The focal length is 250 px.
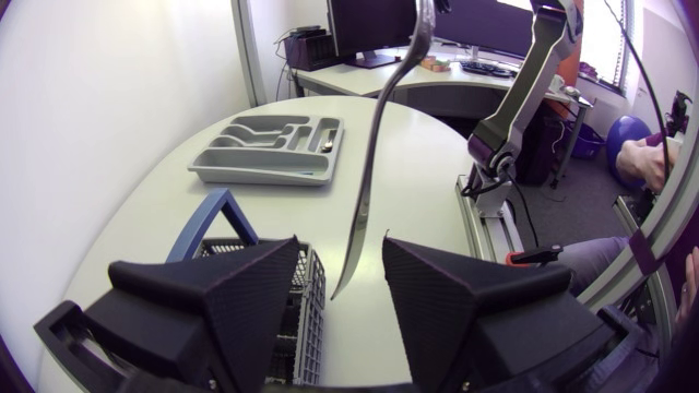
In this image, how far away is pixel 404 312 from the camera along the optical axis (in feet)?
0.25

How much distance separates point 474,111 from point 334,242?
235.6 centimetres

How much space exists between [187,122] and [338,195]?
730mm

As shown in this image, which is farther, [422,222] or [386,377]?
[422,222]

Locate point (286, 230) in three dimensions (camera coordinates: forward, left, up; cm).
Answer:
(43.6, 9.5, -9.6)

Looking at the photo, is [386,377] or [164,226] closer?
[386,377]

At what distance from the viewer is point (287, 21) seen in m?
1.65

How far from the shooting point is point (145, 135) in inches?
24.61

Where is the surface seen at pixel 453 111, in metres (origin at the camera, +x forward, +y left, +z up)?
(2.196, -1.128, 0.654)

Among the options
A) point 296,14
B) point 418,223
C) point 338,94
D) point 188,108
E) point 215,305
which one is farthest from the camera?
point 296,14

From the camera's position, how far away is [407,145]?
0.63 metres

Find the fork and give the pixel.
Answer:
(368, 165)

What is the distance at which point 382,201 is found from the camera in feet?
1.57

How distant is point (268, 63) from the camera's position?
138.9 cm

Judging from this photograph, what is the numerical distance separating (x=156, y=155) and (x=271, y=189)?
513 millimetres

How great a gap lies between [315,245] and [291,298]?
172 millimetres

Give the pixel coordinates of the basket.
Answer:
(297, 317)

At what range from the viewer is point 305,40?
1167 millimetres

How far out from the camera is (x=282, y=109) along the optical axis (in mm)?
889
